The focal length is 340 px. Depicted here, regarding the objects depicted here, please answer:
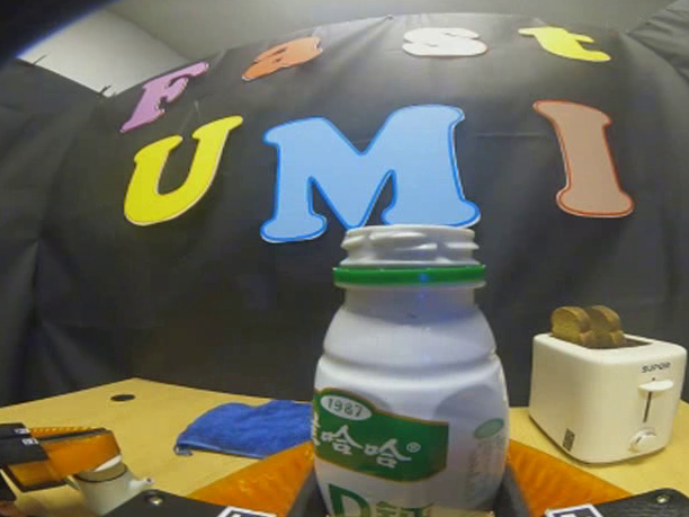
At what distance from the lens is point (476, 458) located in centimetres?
7.3

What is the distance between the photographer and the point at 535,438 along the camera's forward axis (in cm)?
32.3

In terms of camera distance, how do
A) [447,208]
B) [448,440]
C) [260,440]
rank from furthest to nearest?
[447,208]
[260,440]
[448,440]

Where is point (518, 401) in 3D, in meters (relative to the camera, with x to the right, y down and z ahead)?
(0.280, 0.252, 0.451)

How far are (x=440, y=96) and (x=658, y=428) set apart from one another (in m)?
0.67

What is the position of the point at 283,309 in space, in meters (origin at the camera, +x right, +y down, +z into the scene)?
(-0.105, 0.094, 0.567)

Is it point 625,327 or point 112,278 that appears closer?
point 625,327

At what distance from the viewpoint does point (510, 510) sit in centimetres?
6.5

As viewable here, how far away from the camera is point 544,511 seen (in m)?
0.05

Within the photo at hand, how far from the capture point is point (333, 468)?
0.265 feet

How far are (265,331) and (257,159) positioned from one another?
365 mm

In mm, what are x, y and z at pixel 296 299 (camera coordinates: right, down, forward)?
(-80, 74, 562)

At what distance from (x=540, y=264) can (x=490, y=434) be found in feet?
1.56

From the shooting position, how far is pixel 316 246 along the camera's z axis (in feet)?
1.83

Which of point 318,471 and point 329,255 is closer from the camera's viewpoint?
point 318,471

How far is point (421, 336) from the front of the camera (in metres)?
0.08

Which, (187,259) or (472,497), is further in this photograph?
(187,259)

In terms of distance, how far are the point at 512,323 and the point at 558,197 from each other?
0.835 feet

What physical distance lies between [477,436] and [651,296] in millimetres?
592

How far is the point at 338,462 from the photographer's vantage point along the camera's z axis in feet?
0.26

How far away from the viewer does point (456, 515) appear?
71mm

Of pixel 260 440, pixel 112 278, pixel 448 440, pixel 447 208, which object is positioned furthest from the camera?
pixel 112 278

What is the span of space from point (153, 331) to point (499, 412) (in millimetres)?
768
